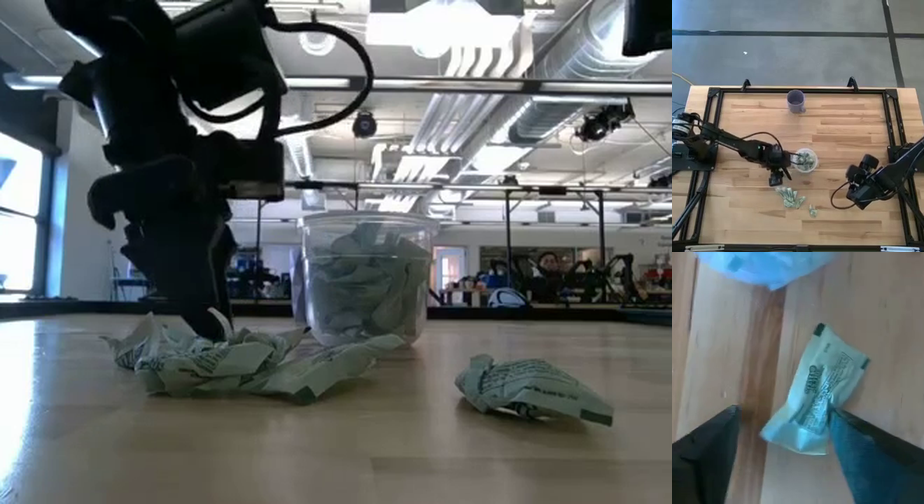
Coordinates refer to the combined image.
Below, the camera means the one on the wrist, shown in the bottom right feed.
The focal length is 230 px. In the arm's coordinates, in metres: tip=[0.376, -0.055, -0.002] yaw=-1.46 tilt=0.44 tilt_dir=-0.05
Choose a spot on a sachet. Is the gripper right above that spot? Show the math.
Sachet: at (797, 435)
Spot straight below the gripper: (788, 419)
Offset right in the picture ≈ 0.003 m
Offset up in the picture ≈ -0.007 m
Picture right, in the arm's axes = (cos(yaw), sin(yaw)) = (cos(-1.46), sin(-1.46)) = (0.111, -0.994)
Picture up, in the arm's axes = (-sin(yaw), cos(yaw)) = (0.994, 0.111)
Move = offset right × picture right + offset up × picture up = 0.003 × (0.111, -0.994) + (-0.007) × (0.994, 0.111) = (-0.007, -0.004) m
Target = tip + move = (0.376, -0.055) + (-0.007, -0.004) = (0.369, -0.059) m
Distance to move = √((-0.007)² + (-0.004)²) = 0.008 m
Lined up (within 0.02 m)? 0.008 < 0.02, so yes
